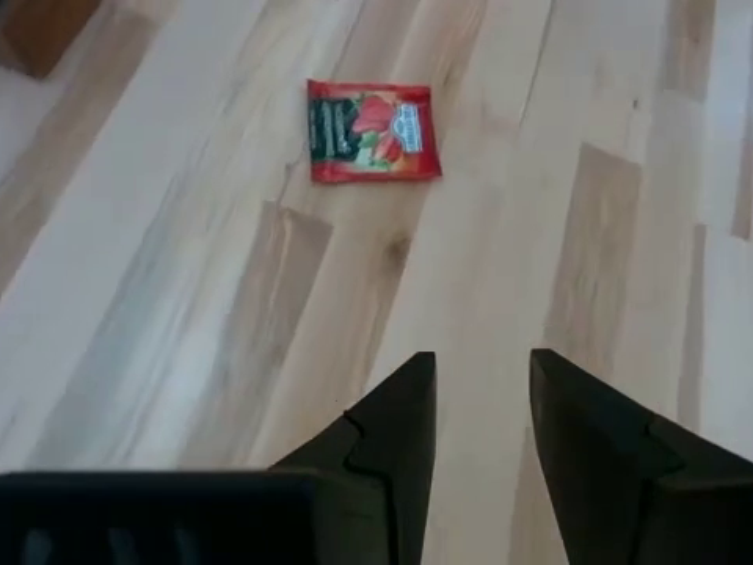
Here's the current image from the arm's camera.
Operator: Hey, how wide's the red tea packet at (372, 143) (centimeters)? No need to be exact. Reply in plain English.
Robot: Edge to edge, the red tea packet at (372, 143) spans 7 cm.
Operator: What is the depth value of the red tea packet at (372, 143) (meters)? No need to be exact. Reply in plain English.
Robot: In this image, the depth of the red tea packet at (372, 143) is roughly 0.30 m.
